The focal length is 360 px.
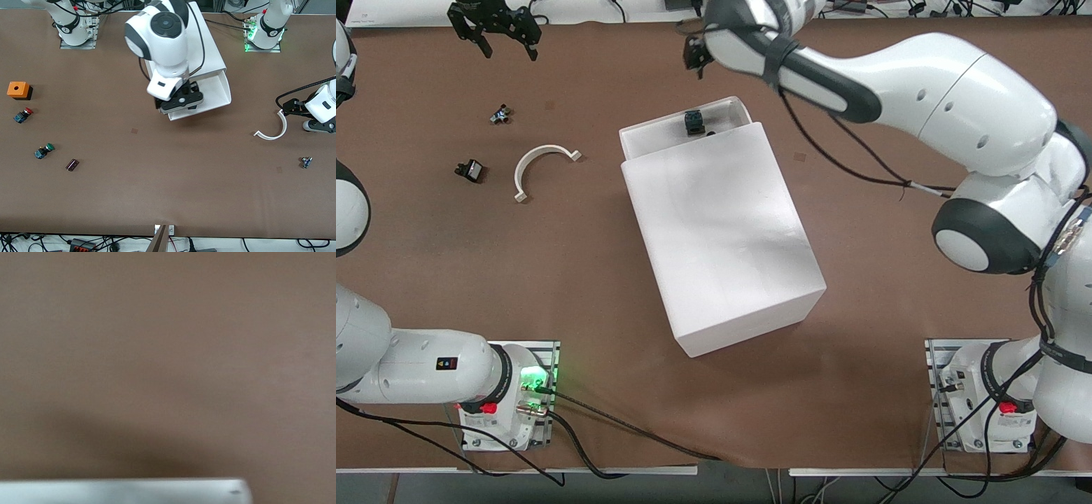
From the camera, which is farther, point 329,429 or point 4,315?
point 4,315

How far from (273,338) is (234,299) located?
0.238 ft

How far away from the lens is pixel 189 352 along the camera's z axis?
471 mm

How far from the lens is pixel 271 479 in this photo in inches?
17.20

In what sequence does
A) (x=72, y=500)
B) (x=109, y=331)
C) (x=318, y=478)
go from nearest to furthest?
1. (x=72, y=500)
2. (x=318, y=478)
3. (x=109, y=331)

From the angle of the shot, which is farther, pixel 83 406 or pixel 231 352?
pixel 83 406

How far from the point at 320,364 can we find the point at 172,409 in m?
0.199

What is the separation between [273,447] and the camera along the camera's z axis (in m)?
0.439

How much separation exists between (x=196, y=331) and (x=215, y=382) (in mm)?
72

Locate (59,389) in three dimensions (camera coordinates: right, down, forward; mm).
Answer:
(-143, 16, 505)

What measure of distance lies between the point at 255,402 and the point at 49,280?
1.062 feet

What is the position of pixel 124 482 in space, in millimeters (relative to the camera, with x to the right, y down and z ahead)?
(-31, 75, 259)

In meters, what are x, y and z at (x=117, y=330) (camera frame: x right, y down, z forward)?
(-0.065, -0.063, 0.493)

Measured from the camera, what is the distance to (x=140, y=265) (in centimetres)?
49.3

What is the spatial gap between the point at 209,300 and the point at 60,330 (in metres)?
0.205

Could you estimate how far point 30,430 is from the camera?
50.9 centimetres

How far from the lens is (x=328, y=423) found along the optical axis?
1.400 feet

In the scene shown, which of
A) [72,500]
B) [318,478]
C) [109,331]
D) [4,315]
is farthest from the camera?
[4,315]

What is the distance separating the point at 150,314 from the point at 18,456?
26.2cm

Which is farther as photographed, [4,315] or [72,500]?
[4,315]

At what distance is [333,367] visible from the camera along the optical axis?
0.430 meters

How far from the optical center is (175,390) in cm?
47.1

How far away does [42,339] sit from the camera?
20.27 inches
